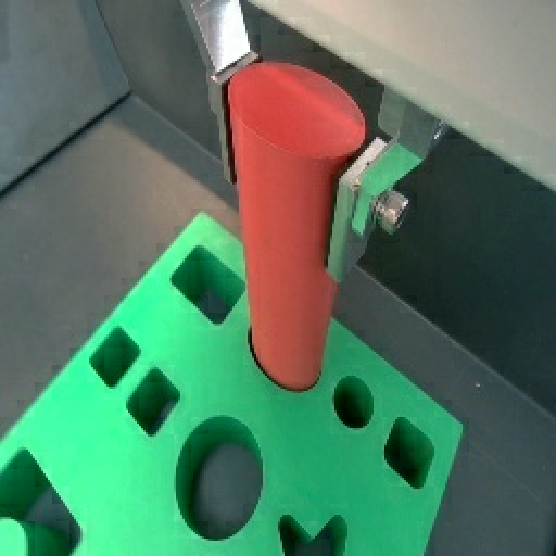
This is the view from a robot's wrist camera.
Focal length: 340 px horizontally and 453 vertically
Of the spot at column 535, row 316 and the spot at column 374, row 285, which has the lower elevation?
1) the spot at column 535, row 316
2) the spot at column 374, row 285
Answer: 2)
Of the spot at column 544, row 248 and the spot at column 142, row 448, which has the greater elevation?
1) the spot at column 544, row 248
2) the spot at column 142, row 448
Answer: 1)
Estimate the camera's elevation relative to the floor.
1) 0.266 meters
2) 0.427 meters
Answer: 1)
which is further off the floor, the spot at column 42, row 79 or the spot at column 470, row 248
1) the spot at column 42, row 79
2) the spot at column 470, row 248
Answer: 2)
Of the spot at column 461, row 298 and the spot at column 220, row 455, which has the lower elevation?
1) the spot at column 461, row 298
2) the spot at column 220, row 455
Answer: 2)
